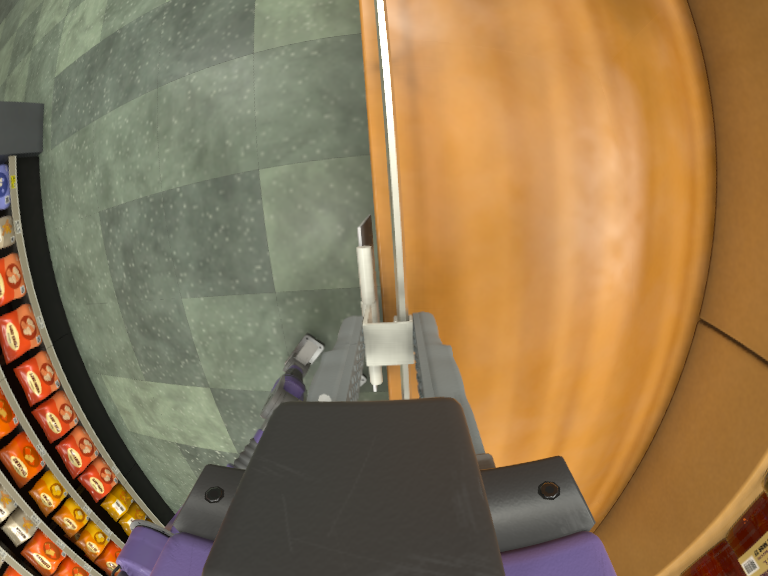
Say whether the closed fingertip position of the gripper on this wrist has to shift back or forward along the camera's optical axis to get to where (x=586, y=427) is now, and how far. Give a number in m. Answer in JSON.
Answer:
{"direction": "forward", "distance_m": 0.051}

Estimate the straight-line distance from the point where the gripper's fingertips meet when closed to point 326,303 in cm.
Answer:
94.1

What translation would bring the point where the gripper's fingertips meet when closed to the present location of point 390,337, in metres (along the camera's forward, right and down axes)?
(-0.013, 0.001, 0.003)

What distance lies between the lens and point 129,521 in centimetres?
124.0

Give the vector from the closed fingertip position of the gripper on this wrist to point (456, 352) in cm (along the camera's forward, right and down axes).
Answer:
(2.8, 4.4, 2.0)

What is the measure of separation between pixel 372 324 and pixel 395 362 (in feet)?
0.079

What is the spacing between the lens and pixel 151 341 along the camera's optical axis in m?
1.174

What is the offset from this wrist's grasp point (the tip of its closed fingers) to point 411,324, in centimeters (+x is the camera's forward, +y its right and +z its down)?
(-1.6, 1.1, -0.4)

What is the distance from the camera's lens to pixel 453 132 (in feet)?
0.506

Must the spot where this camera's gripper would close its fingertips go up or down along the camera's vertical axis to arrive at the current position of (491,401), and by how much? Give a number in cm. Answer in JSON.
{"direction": "down", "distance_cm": 6.0}

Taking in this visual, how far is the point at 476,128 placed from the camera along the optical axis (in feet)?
0.501

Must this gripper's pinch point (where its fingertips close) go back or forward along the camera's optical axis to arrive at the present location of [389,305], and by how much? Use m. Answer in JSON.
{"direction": "forward", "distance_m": 0.019}

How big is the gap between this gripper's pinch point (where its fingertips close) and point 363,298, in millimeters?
24

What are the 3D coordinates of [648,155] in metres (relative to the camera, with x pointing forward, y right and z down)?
(0.148, 0.179, -0.090)

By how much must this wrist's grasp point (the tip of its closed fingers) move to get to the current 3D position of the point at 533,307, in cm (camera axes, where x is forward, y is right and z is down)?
(1.7, 9.2, -0.9)

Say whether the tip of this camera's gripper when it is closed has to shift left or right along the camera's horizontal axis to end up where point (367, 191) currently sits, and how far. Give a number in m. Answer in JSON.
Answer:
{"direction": "left", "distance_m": 0.055}

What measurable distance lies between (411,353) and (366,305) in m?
0.039

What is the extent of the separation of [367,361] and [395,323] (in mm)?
26

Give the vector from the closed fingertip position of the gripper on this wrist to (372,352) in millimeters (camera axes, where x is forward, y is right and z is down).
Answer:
(-10, -8, 11)

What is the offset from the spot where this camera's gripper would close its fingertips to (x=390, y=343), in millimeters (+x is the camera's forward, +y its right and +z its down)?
(-12, 1, 6)
